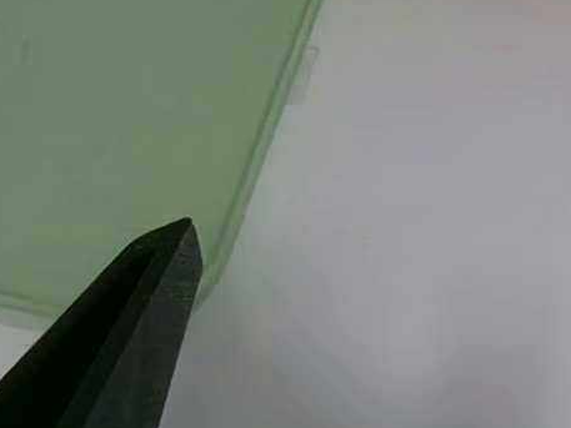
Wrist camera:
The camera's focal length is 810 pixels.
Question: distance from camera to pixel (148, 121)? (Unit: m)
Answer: 0.328 m

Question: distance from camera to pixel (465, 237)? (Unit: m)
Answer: 0.294 m

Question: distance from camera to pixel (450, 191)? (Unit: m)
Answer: 0.304 m

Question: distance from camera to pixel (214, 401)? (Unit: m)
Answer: 0.272 m

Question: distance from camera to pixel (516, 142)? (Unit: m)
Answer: 0.313 m

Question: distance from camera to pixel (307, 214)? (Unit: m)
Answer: 0.304 m

